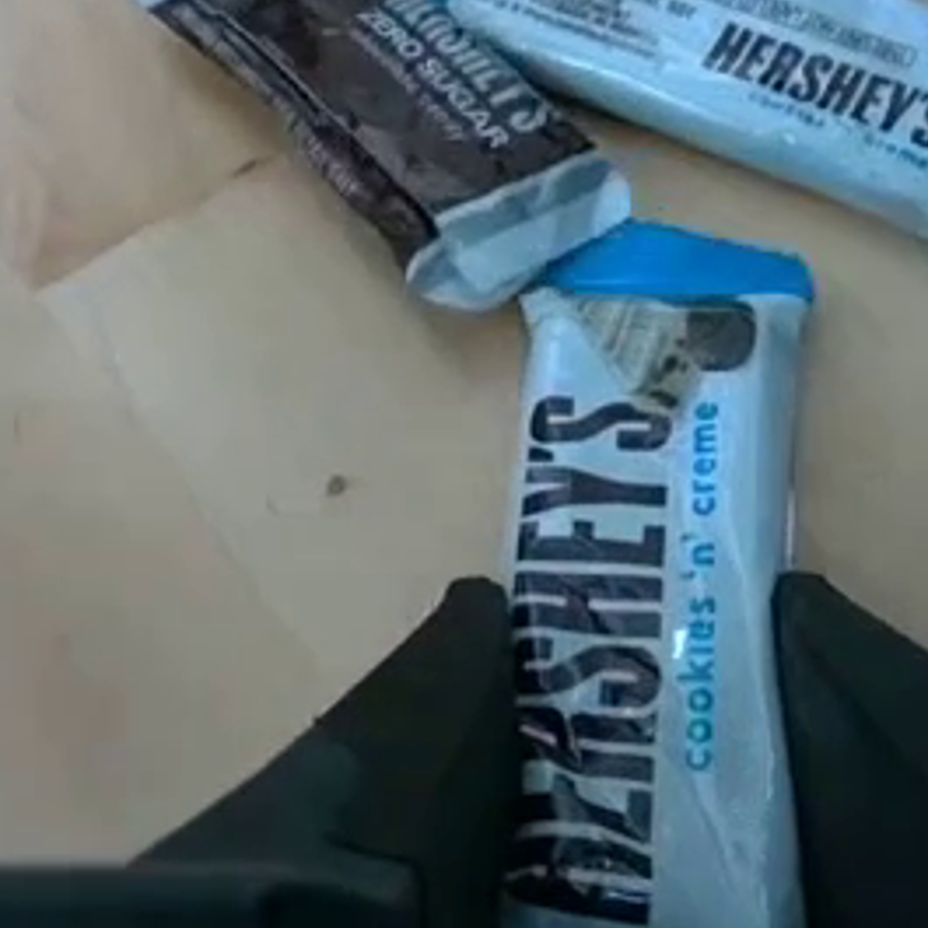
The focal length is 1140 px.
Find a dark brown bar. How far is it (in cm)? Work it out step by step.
Pixel: (379, 103)
Opposite edges: (308, 160), (453, 23)
Apparent size = √((453 - 308)² + (160 - 23)²) = 199 px
Real size ≈ 2.5 cm
Depth = focal length × real size / apparent size = 1140 × 2.5 / 199 = 14.3 cm
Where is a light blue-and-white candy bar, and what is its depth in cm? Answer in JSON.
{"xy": [649, 506], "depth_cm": 11.0}
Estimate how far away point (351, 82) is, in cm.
13.9
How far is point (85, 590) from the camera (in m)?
0.12
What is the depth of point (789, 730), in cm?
8.9
